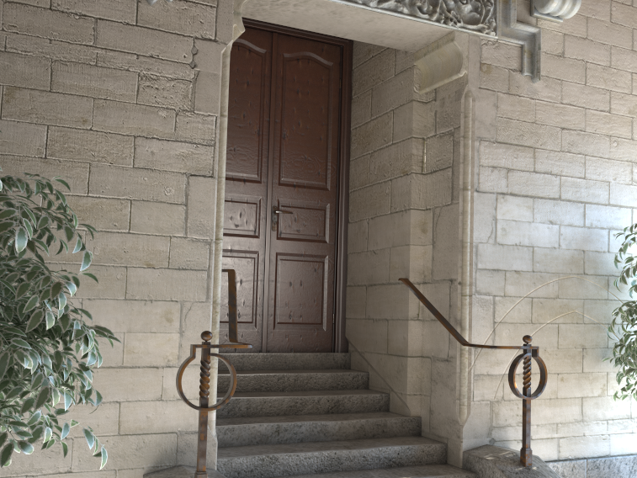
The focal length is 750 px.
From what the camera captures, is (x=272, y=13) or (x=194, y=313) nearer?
(x=194, y=313)

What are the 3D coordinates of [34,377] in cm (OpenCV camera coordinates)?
(-81, 39, 214)

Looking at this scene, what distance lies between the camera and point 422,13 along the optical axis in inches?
148

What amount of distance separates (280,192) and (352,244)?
563mm

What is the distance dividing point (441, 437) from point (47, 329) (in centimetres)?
233

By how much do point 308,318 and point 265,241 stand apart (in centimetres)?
56

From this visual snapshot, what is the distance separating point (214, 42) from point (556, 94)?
1.95 metres

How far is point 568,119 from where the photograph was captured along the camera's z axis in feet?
13.6

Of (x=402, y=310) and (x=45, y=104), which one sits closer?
(x=45, y=104)

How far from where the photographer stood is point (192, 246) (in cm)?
320

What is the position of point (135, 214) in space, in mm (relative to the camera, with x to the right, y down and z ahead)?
(-754, -102, 3113)

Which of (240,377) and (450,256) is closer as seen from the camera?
(450,256)

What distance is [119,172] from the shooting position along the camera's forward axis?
10.2 feet

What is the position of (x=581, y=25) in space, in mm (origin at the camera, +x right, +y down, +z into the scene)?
(1497, -1215, 4234)

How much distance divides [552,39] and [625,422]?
7.20ft

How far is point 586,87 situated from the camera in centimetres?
422

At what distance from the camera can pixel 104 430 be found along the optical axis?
9.83 ft

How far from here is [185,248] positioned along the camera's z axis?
3188 millimetres

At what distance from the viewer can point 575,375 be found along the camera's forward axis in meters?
4.03

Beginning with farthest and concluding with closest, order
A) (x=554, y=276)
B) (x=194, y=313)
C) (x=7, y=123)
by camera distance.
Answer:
(x=554, y=276) → (x=194, y=313) → (x=7, y=123)

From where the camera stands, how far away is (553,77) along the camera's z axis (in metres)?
4.12

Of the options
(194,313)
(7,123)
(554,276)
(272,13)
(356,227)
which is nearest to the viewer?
(7,123)

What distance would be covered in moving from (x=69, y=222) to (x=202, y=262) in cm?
87
